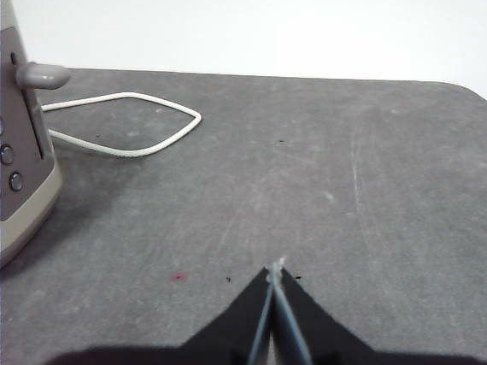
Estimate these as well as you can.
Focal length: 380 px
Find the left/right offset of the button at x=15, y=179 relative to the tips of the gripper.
Probably 181 millimeters to the left.
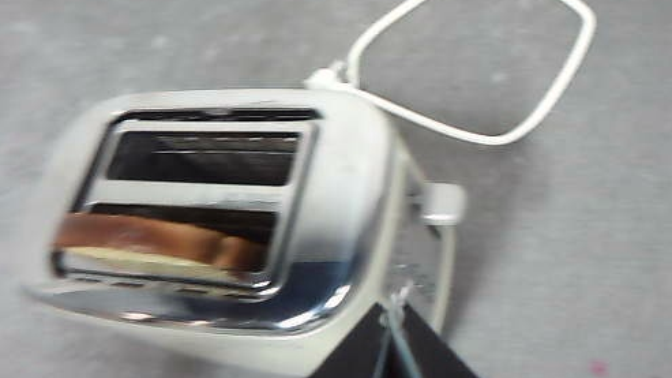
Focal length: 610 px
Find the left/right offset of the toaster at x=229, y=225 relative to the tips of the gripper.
Probably 101 millimeters to the left.
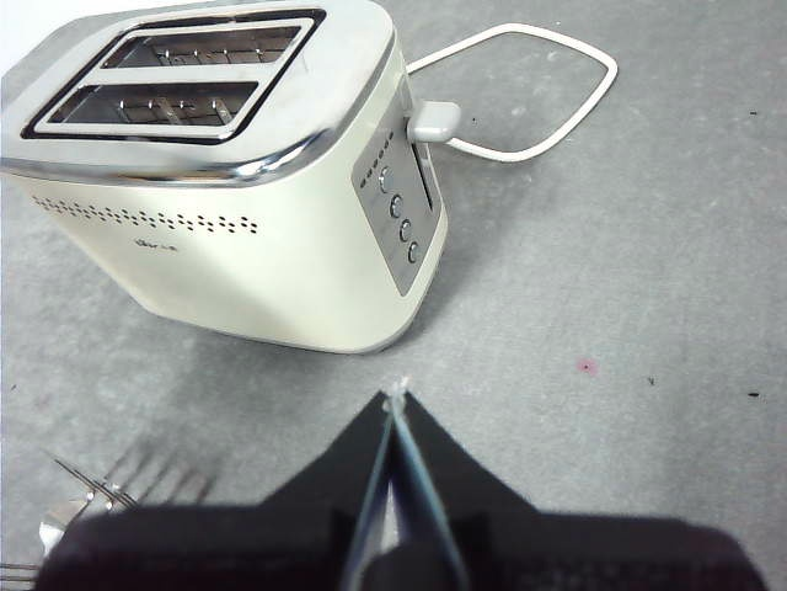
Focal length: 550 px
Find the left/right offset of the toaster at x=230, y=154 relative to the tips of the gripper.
Probably 79 millimeters to the left.
